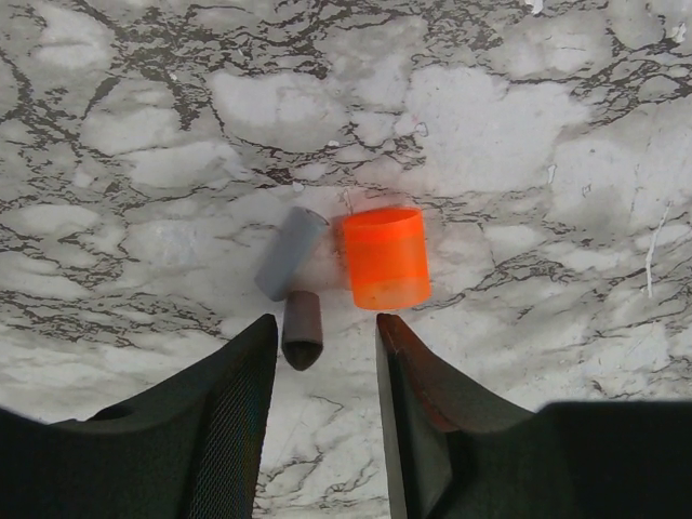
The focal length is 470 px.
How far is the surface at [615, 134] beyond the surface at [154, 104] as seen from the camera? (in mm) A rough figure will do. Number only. 31
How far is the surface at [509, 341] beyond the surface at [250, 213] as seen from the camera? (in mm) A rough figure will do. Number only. 42
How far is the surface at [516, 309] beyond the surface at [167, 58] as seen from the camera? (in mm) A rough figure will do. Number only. 58
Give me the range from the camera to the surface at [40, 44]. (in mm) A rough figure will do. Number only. 123
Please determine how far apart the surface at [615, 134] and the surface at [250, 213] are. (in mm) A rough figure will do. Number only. 130
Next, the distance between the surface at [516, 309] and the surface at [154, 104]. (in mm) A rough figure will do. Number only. 149
